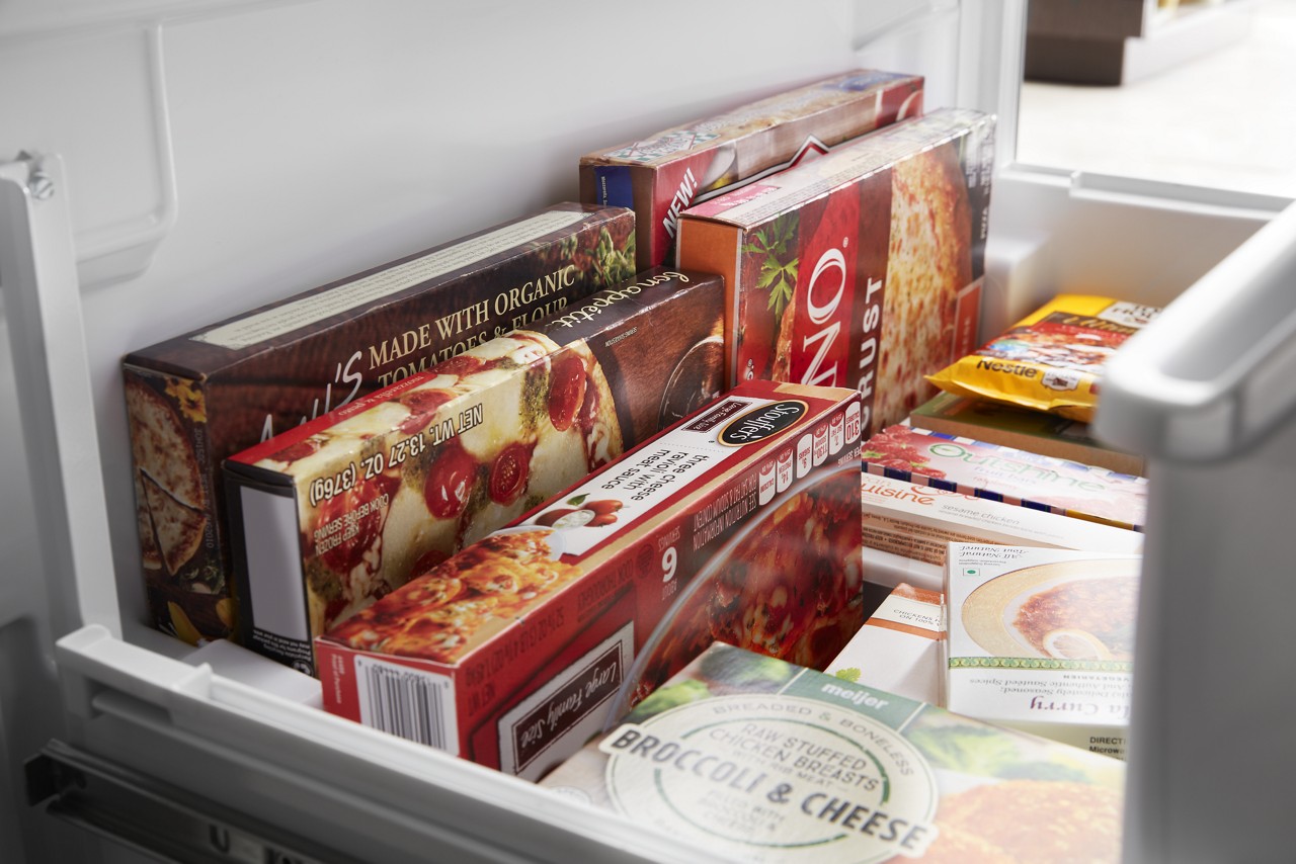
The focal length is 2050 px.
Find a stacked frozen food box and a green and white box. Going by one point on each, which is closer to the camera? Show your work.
Stacked frozen food box: pixel (739, 149), depth ≈ 116.3 cm
Green and white box: pixel (1044, 641), depth ≈ 97.1 cm
Compare the depths: 97.1 < 116.3
Closer: green and white box
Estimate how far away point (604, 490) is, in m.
0.96
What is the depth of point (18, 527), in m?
0.91
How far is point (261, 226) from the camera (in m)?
0.98
